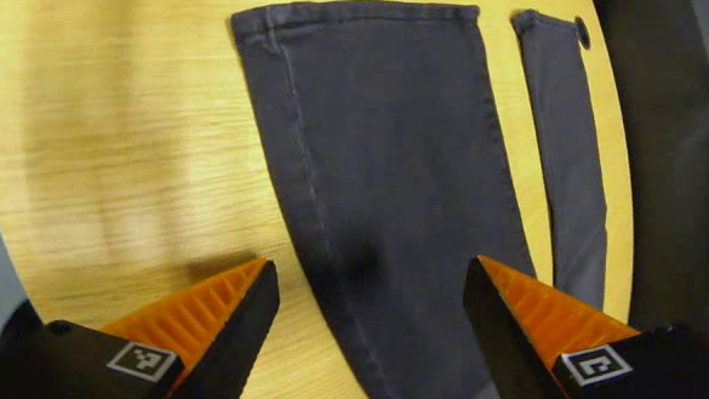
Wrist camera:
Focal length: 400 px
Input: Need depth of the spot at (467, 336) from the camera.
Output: Around 9.5in.
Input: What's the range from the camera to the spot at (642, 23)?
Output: Around 17.2in.
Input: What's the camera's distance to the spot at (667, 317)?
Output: Around 21.8in.
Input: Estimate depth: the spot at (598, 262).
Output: Around 15.2in.
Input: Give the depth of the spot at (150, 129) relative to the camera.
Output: Around 5.2in.
